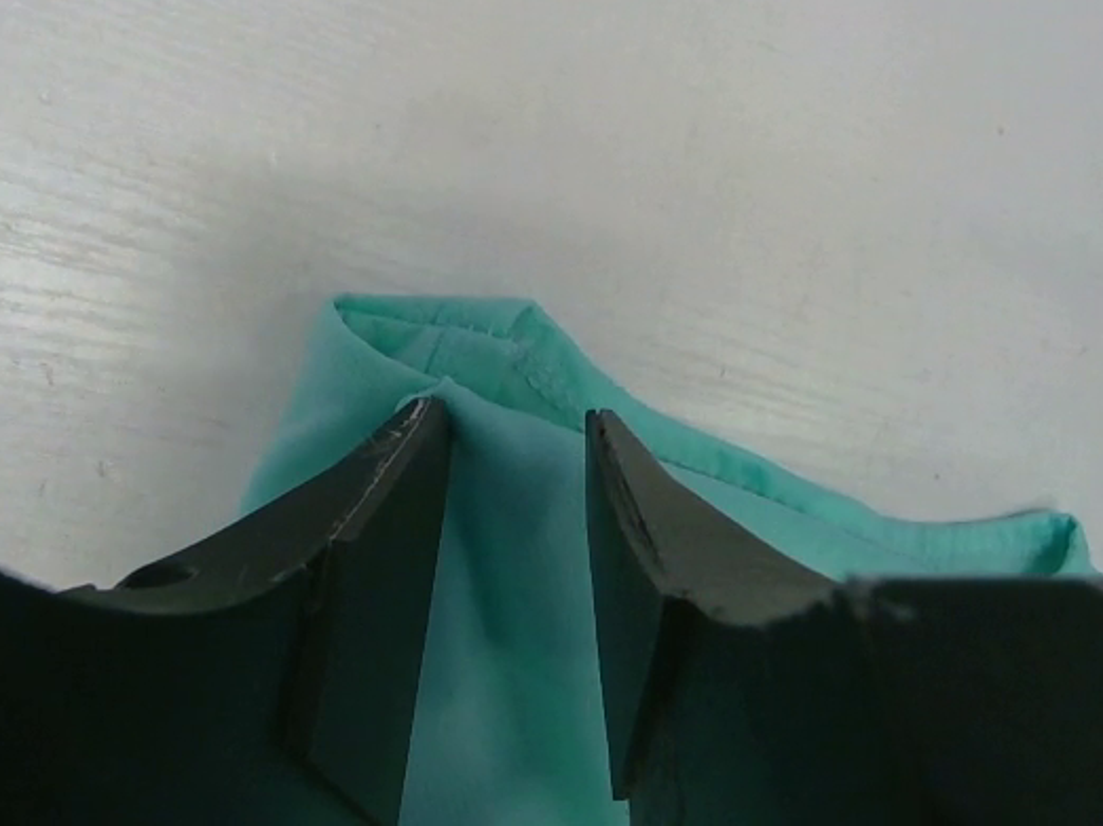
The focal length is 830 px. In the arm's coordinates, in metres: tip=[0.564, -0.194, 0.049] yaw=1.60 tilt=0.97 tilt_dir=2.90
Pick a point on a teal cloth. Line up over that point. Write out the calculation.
Teal cloth: at (510, 729)
Going straight down, the gripper lands at: (484, 416)
Gap right in the picture ≈ 0.011 m
Gap up in the picture ≈ -0.069 m
Picture right, in the arm's axes = (cos(yaw), sin(yaw)) = (cos(1.60), sin(1.60)) = (-0.029, 1.000)
Picture up, in the arm's axes = (-sin(yaw), cos(yaw)) = (-1.000, -0.029)
Move = gap right · picture right + gap up · picture up = 0.011 · (-0.029, 1.000) + (-0.069) · (-1.000, -0.029) = (0.069, 0.013) m
New position = tip + move = (0.564, -0.194) + (0.069, 0.013) = (0.633, -0.181) m
Distance to move = √(0.069² + 0.013²) = 0.070 m
Lined up before the move (within 0.02 m)? 0.070 ≥ 0.02, so no
